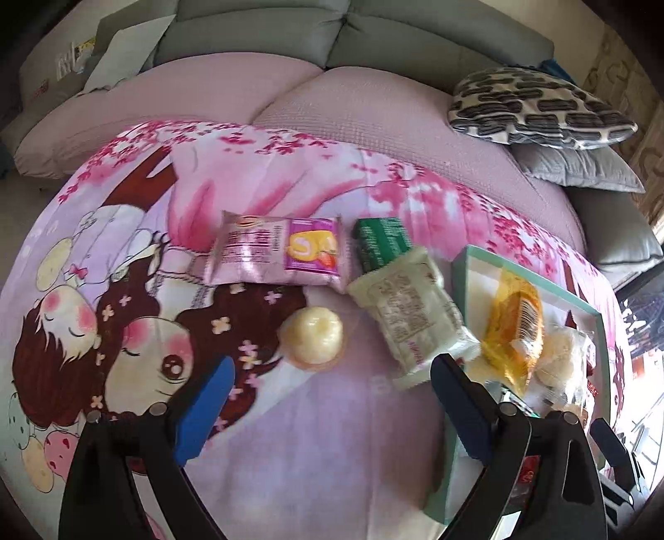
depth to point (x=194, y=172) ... 22.5 centimetres
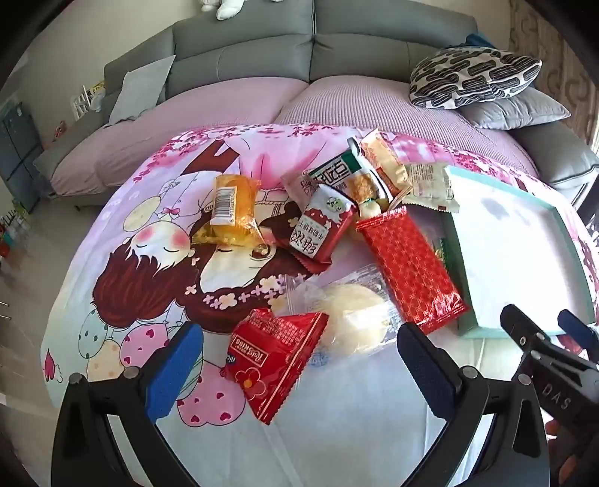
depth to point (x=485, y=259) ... 20.0 centimetres
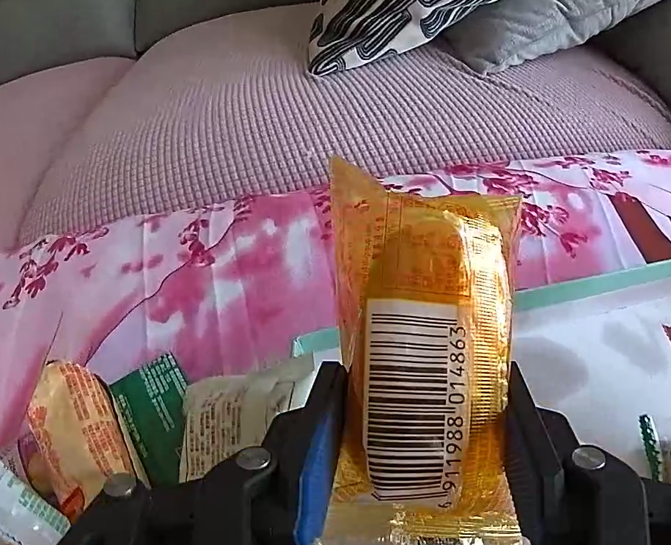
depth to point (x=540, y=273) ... 24.5 centimetres
